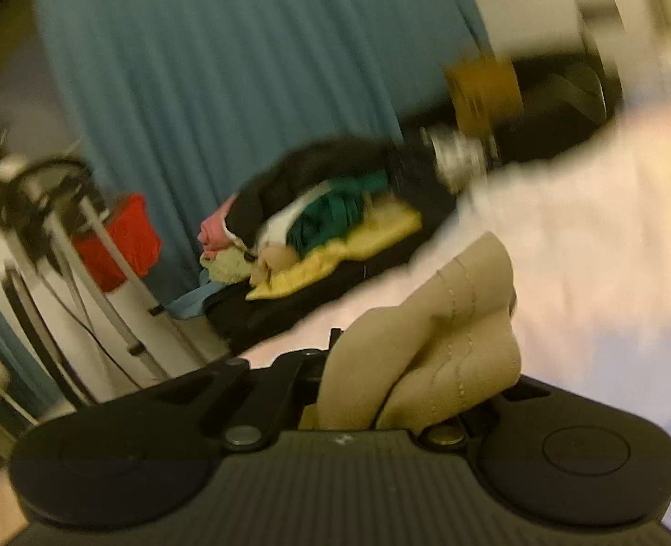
**Question:** distance from camera to the spot at pixel 580,22? Answer in a sentence.
**Answer:** The depth is 30.9 inches.

**Question:** What depth does the camera see the spot at pixel 457,172 at? Tell me briefly.
**Answer:** Somewhere near 36.1 inches.

**Question:** Of the spot at pixel 319,124 and the spot at pixel 132,350, which one is farther from the camera? Answer in a sentence.
**Answer:** The spot at pixel 319,124 is further away.

**Question:** I want to know how far the spot at pixel 93,256 is from the camera. Tell me briefly.
**Answer:** 31.5 inches or so.

**Question:** Would the spot at pixel 222,71 be more than 18 inches from the camera in this shot?
**Answer:** yep

